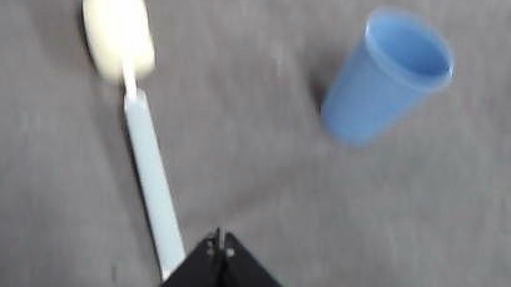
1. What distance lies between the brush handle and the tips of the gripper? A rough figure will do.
~11 in
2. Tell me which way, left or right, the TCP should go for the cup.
right
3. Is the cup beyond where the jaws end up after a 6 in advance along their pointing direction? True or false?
true
